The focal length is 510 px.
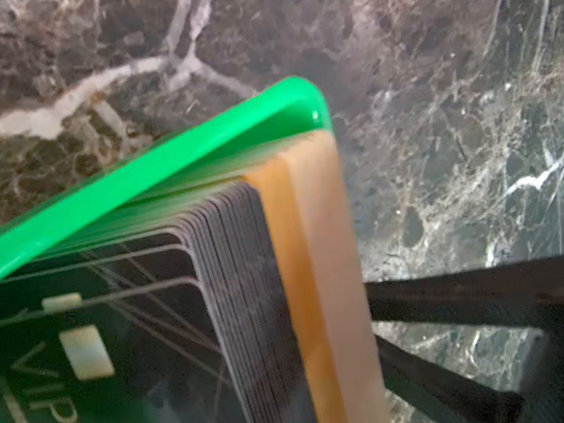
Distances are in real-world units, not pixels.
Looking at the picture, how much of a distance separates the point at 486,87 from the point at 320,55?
12.6 cm

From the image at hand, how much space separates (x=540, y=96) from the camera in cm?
33.1

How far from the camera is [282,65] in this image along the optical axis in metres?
0.171

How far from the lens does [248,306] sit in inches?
4.11

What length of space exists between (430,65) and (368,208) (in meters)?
0.068

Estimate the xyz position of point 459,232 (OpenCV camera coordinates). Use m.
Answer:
(0.077, 0.008, 0.277)

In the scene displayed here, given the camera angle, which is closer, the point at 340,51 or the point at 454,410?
the point at 454,410

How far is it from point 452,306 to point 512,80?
185mm

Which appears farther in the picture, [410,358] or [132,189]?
[410,358]

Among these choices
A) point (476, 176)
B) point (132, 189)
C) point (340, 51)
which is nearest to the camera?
point (132, 189)

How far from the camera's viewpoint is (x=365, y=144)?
21.2 centimetres

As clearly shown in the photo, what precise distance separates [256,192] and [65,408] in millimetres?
58

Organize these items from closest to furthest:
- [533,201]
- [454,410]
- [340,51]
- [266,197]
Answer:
[266,197]
[454,410]
[340,51]
[533,201]

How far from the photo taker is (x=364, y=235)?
0.217 metres

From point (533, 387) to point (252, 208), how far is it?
0.099 metres

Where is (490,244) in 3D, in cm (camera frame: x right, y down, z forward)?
(9.8, 1.4, 30.3)

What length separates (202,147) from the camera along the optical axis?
95mm

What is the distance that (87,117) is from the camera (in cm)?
11.9

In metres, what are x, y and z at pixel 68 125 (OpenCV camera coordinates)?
(-0.051, -0.020, 0.115)

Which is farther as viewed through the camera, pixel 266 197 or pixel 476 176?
pixel 476 176

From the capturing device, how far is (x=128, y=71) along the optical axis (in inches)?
4.98

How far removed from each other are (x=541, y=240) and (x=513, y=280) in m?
0.217

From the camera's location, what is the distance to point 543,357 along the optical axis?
6.14 inches
